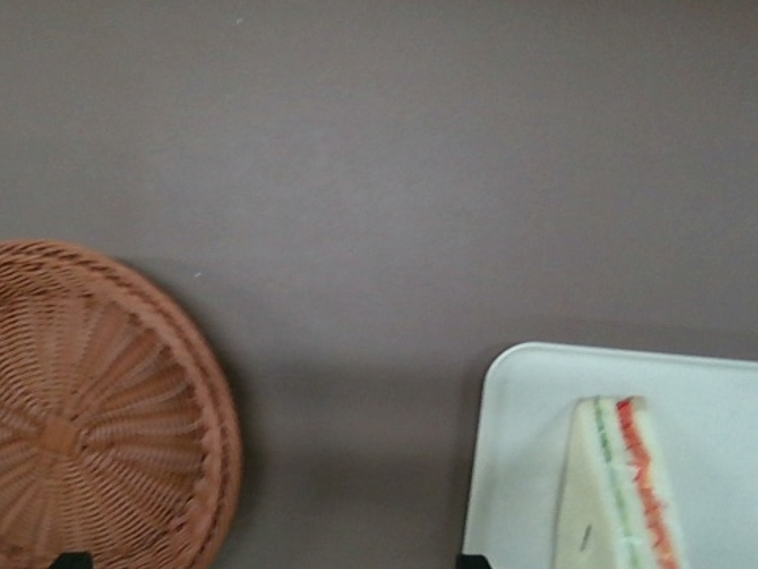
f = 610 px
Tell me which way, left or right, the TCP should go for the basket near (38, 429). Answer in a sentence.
I'd say left.
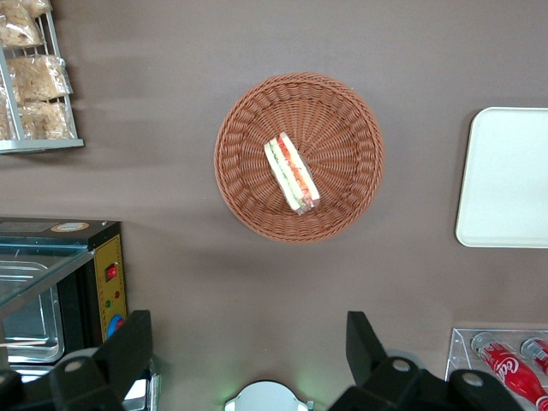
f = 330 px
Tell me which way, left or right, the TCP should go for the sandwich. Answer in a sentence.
I'd say right.
